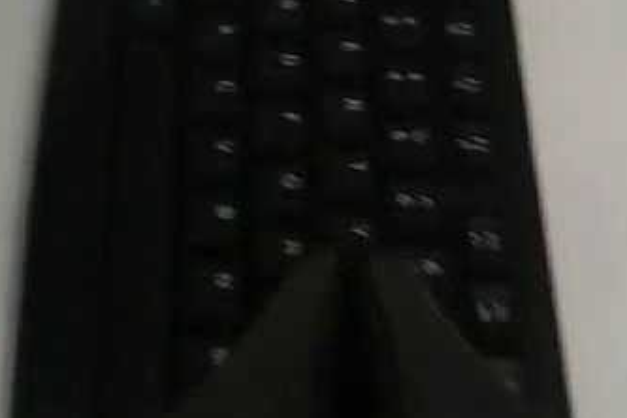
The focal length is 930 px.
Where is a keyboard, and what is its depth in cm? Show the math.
Pixel: (283, 70)
Opposite edges: (34, 174), (524, 103)
Span in pixels = √((524 − 34)² + (174 − 103)²) = 495 px
Actual span ≈ 14.5 cm
Depth = focal length × actual span / span in pixels = 930 × 14.5 / 495 = 27.2 cm
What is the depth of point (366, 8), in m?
0.289
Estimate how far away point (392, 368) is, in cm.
8.5
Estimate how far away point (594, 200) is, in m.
0.293
